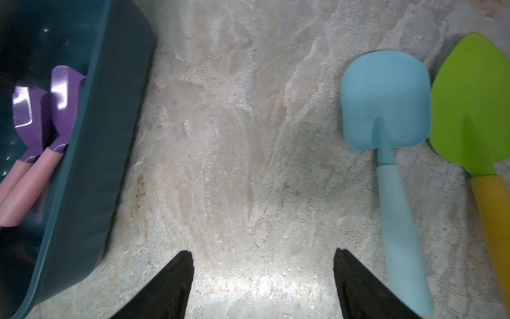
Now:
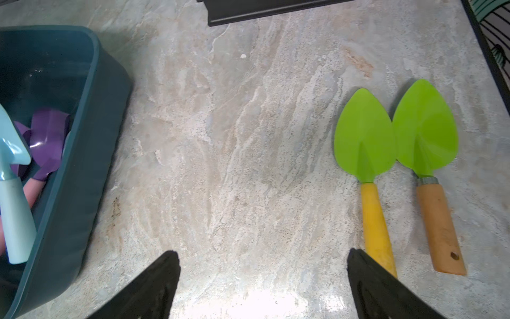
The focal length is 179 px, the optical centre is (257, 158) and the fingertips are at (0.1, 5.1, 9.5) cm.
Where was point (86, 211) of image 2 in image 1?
[107, 189]
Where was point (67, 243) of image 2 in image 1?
[86, 225]
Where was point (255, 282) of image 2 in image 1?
[310, 293]
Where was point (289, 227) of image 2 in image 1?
[358, 228]
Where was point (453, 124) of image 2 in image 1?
out of view
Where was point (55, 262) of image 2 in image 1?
[75, 247]
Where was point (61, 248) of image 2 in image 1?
[80, 231]
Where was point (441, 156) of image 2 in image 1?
out of view
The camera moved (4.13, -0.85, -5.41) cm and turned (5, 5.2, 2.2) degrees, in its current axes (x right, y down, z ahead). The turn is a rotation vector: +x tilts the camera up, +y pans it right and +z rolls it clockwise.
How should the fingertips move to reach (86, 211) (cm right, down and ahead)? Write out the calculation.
In image 1: (107, 189)
Lens distortion: small
With the camera's turn undone = (107, 189) rotated by (-5, -5.2, -2.2) degrees = (75, 216)
Parallax in x = 75 - 86 = -11 px
Pixels from centre = 75 - 257 = -182 px
Depth = (focal length * move right - pixels from centre * move ahead) / parallax = (179 * 4.13 - (-182) * (-5.41)) / (-11) = (739.27 - 984.62) / (-11) = -245.35 / (-11) = 22.3 cm
Right of the camera ≈ -21.4 cm
Down from the camera ≈ 6.2 cm
From the fingertips = (right, down, depth) - fingertips = (-21.4, 6.2, 22.3) - (0.1, 5.1, 9.5) = (-21.5, 1.1, 12.8) cm
Between the fingers? no
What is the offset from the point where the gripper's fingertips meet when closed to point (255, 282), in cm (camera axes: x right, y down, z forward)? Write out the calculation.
In image 1: (310, 293)
Lens distortion: small
With the camera's turn undone = (310, 293) rotated by (-5, -5.2, -2.2) degrees = (302, 313)
Parallax in x = 302 - 255 = 47 px
Pixels from centre = 302 - 257 = 45 px
Depth = (focal length * move right - pixels from centre * move ahead) / parallax = (179 * 4.13 - 45 * (-5.41)) / 47 = (739.27 - (-243.45)) / 47 = 982.72 / 47 = 20.9 cm
Right of the camera ≈ -0.3 cm
Down from the camera ≈ 13.5 cm
From the fingertips = (right, down, depth) - fingertips = (-0.3, 13.5, 20.9) - (0.1, 5.1, 9.5) = (-0.4, 8.4, 11.4) cm
Between the fingers? no
